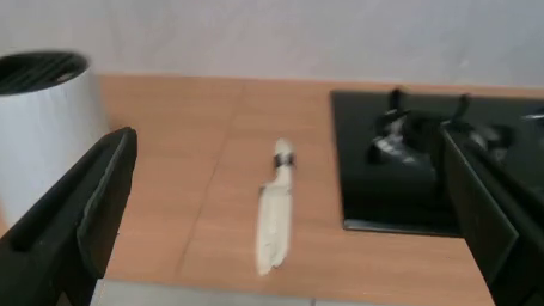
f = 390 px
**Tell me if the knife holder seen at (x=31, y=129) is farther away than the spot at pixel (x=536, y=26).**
No

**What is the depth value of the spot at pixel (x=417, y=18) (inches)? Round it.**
About 33 in

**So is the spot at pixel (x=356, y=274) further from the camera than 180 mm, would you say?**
Yes

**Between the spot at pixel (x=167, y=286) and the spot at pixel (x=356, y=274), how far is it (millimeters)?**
About 214 mm

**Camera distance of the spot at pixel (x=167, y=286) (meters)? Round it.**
About 0.45 m

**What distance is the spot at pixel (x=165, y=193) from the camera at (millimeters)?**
About 538 mm

